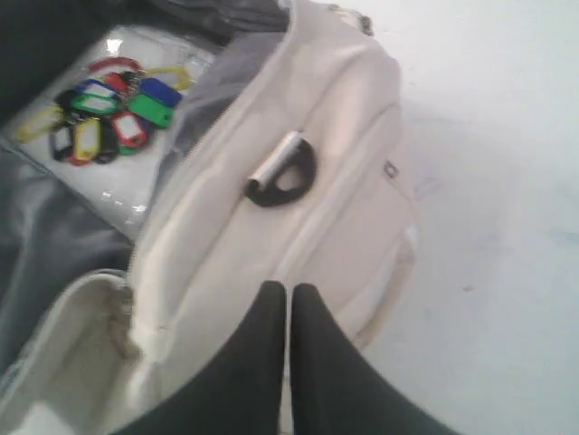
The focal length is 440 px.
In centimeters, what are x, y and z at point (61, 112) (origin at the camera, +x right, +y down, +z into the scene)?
(-24.3, -9.1, 48.2)

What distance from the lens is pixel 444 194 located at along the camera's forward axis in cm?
42.9

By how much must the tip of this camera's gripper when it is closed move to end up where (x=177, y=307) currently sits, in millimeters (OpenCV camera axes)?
(-52, 21, 94)

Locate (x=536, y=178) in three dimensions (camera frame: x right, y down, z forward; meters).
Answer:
(0.235, -0.018, 0.428)

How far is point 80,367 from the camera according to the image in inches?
11.02

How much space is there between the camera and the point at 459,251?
39.9 centimetres

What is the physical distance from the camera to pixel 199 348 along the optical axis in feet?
0.721

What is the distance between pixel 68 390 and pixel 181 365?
11.5 centimetres

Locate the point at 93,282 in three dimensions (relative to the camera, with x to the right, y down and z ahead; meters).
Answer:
(-0.110, 0.048, 0.253)

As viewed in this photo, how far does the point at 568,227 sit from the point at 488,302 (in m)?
0.105

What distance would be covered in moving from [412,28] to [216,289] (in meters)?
0.457

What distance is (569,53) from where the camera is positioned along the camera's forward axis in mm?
505

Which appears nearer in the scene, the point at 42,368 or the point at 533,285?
the point at 42,368

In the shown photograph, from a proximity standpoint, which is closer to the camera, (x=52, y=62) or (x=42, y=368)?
(x=42, y=368)

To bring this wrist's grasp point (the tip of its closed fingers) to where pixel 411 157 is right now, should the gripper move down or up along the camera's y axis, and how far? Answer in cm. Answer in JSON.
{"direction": "up", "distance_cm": 7.3}

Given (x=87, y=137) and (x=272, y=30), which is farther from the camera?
(x=87, y=137)

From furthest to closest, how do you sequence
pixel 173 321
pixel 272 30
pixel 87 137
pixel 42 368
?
1. pixel 87 137
2. pixel 272 30
3. pixel 42 368
4. pixel 173 321

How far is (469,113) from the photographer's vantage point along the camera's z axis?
0.476 metres

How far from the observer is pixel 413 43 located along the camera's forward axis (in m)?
0.539

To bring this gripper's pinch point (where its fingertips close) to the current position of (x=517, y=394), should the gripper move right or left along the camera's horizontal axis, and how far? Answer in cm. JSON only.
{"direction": "right", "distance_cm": 17.3}

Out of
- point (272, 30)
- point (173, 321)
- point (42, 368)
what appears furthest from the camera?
point (272, 30)

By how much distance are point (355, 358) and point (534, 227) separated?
38.2 centimetres

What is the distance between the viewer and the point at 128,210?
430 millimetres

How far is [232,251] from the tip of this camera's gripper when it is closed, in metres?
0.110

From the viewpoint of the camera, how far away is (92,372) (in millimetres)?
284

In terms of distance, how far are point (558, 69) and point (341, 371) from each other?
53.4 centimetres

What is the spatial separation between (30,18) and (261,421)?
0.515 meters
